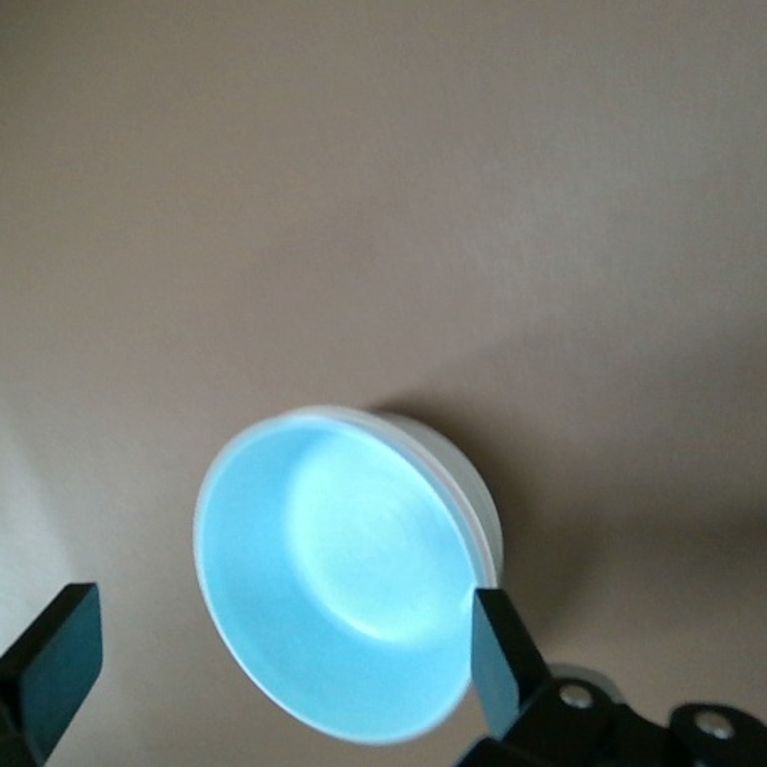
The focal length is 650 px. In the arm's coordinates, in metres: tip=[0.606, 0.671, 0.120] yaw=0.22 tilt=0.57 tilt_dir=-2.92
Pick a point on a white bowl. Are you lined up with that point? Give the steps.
White bowl: pixel (476, 483)
Spot straight below the gripper: (462, 485)
Error right in the picture ≈ 0.004 m
Error up in the picture ≈ 0.001 m
Picture right, in the arm's axes = (cos(yaw), sin(yaw)) = (cos(0.22), sin(0.22)) = (0.976, 0.218)
Picture up, in the arm's axes = (-sin(yaw), cos(yaw)) = (-0.218, 0.976)
Move = error right · picture right + error up · picture up = 0.004 · (0.976, 0.218) + 0.001 · (-0.218, 0.976) = (0.004, 0.002) m
Target = tip + move = (0.606, 0.671) + (0.004, 0.002) = (0.610, 0.673) m
Length of the move = √(0.004² + 0.002²) = 0.004 m
Lined up (within 0.02 m)? 0.004 < 0.02, so yes
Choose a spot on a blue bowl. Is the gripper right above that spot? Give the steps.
Blue bowl: pixel (342, 591)
Spot straight below the gripper: (462, 485)
Error right in the picture ≈ -0.051 m
Error up in the picture ≈ -0.053 m
Picture right, in the arm's axes = (cos(yaw), sin(yaw)) = (cos(0.22), sin(0.22)) = (0.976, 0.218)
Picture up, in the arm's axes = (-sin(yaw), cos(yaw)) = (-0.218, 0.976)
Move = error right · picture right + error up · picture up = -0.051 · (0.976, 0.218) + (-0.053) · (-0.218, 0.976) = (-0.038, -0.063) m
Target = tip + move = (0.606, 0.671) + (-0.038, -0.063) = (0.568, 0.608) m
Length of the move = √((-0.038)² + (-0.063)²) = 0.074 m
Lined up (within 0.02 m)? 0.074 ≥ 0.02, so no
